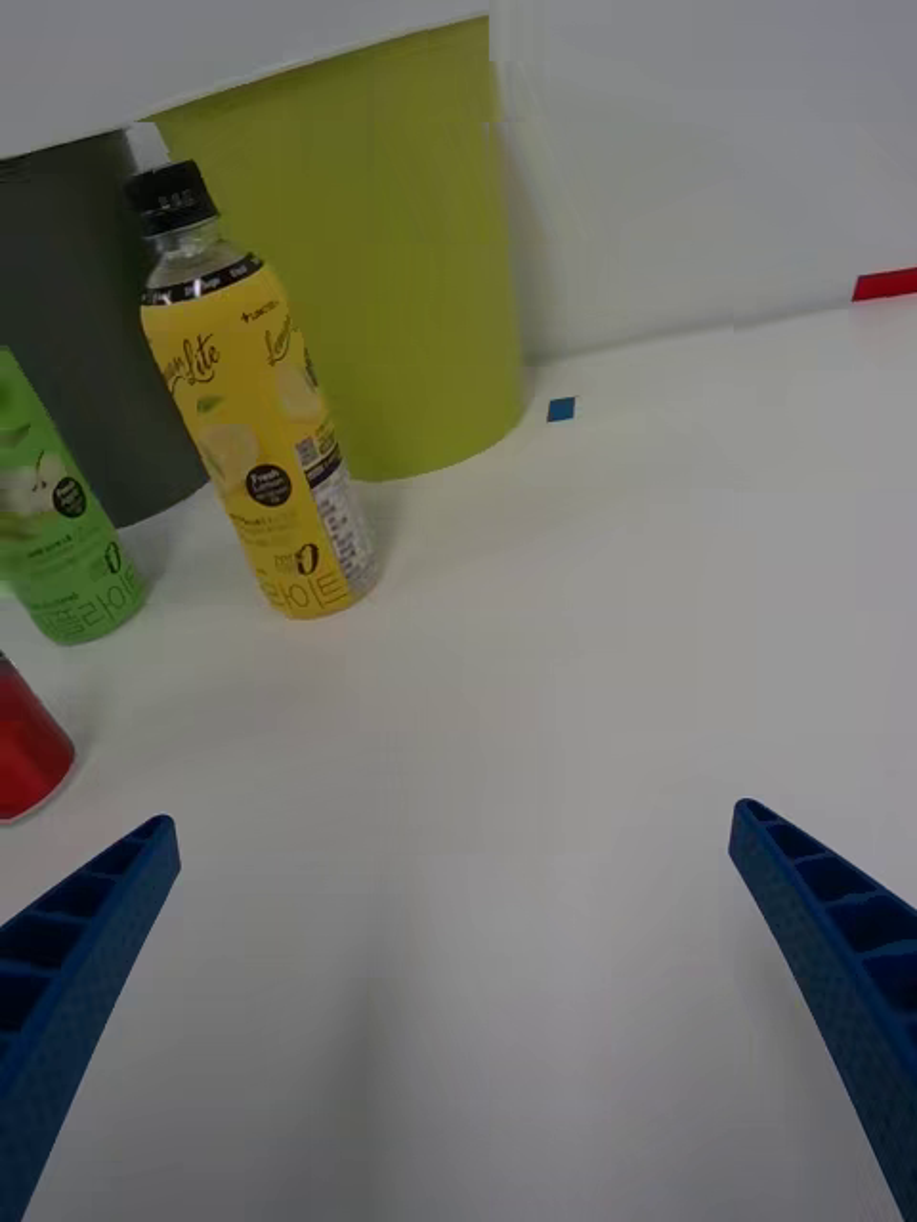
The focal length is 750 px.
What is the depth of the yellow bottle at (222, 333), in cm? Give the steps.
True size: about 20.5 cm
Endpoints: (157, 169), (334, 611)
Apparent size = sqrt((334 - 157)^2 + (611 - 169)^2) = 476 px
Distance from the camera = focal length * true size / apparent size = 750 * 20.5 / 476 = 32.3 cm
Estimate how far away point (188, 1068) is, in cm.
22.0
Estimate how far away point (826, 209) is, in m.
0.528
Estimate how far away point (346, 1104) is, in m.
0.202
